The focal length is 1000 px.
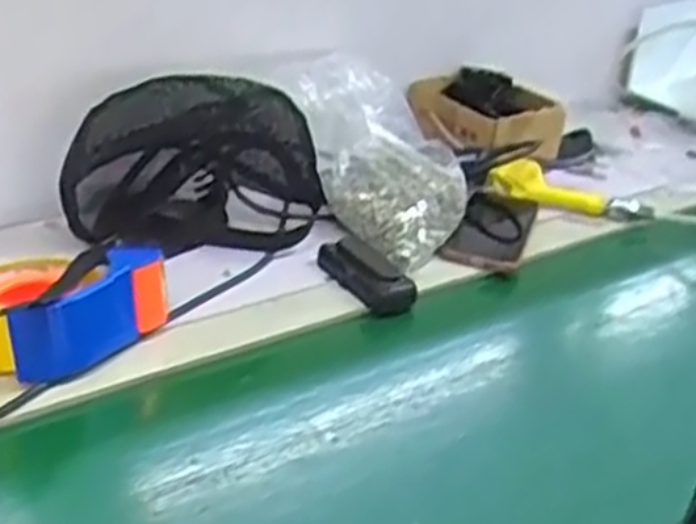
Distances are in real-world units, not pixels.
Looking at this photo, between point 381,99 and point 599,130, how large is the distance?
52.6cm

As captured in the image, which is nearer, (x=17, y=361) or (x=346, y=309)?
(x=17, y=361)

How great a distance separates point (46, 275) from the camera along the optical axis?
0.787 metres

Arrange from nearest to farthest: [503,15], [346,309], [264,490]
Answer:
[264,490], [346,309], [503,15]

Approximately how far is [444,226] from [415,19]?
32.96 inches

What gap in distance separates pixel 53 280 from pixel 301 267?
0.809 feet

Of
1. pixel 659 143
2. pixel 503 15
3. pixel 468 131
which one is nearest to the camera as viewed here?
pixel 468 131

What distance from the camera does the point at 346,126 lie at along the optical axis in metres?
0.998

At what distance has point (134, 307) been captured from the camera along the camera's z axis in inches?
30.56

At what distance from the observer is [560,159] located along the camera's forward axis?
1.241 m

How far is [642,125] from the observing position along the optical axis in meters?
1.404

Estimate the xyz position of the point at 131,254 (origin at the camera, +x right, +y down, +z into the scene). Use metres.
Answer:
(-0.176, -0.006, 0.805)

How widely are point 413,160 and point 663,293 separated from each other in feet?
0.928

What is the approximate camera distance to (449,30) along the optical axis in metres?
1.691

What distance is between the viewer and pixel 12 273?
0.783 meters

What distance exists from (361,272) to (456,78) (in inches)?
16.77

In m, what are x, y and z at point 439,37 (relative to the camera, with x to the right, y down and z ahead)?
(0.155, -0.381, 1.708)

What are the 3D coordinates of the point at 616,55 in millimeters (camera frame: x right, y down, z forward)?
(390, -299, 1471)

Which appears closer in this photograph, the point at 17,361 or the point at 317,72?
the point at 17,361

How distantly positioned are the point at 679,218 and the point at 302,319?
1.682 ft

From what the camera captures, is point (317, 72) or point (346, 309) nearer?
point (346, 309)

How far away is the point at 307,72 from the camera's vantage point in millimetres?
978

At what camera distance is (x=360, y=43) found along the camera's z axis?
5.964 feet
